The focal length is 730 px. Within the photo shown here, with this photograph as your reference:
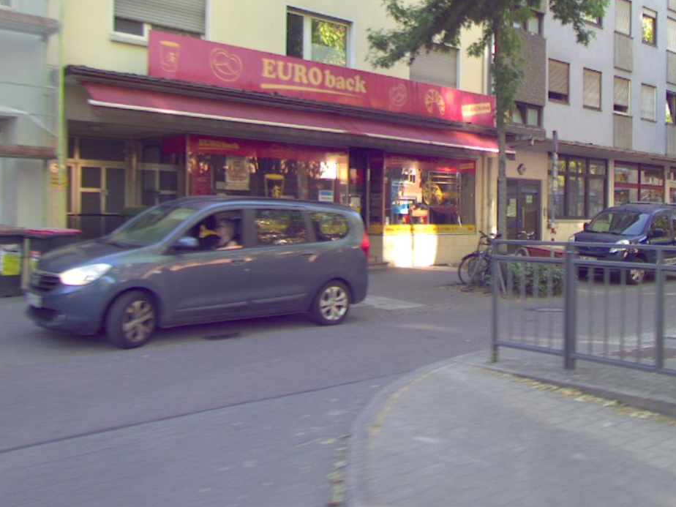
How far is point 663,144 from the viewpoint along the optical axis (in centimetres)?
2712

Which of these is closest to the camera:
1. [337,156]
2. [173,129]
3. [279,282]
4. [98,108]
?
[279,282]

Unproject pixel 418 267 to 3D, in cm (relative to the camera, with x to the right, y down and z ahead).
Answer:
(192, 32, 1734)

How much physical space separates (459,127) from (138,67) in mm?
8403

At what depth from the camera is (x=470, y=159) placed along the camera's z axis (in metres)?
19.9

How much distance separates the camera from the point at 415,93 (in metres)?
17.3

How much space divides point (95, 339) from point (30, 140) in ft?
18.1

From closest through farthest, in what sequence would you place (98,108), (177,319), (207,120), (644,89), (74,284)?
(74,284) < (177,319) < (98,108) < (207,120) < (644,89)

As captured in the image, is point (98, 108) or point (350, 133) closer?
point (98, 108)

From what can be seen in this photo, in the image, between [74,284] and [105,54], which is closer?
[74,284]

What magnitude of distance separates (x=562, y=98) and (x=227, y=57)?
42.0 feet

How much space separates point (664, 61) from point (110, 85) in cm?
2236

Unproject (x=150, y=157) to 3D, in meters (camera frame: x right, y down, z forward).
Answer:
(-4.02, -1.99, 15.70)

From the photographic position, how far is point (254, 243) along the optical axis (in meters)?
9.04

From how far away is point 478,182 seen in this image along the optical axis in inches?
793

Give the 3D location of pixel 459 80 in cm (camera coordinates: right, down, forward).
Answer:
(333, -455, 1960)

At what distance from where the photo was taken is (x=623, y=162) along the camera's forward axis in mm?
27717

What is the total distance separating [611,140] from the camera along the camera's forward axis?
24.7 meters

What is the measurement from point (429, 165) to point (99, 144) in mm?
8119

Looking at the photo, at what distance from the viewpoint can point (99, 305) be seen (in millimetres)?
7895

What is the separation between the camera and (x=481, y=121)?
749 inches

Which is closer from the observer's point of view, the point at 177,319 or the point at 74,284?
the point at 74,284

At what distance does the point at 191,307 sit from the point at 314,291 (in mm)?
1785
